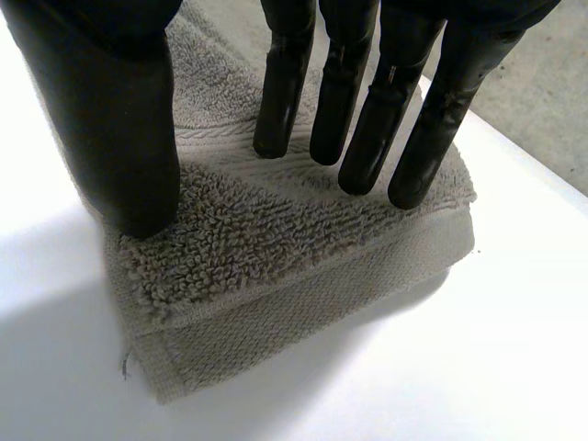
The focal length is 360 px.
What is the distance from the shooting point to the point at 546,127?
56.3 cm

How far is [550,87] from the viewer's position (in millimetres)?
548

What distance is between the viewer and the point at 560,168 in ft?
1.851

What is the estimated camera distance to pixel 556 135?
0.558m

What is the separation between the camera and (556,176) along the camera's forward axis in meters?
0.562

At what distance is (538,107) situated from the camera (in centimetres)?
56.3

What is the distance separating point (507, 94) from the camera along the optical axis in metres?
0.584

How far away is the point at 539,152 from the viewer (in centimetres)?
57.6

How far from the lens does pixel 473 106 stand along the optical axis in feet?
2.025
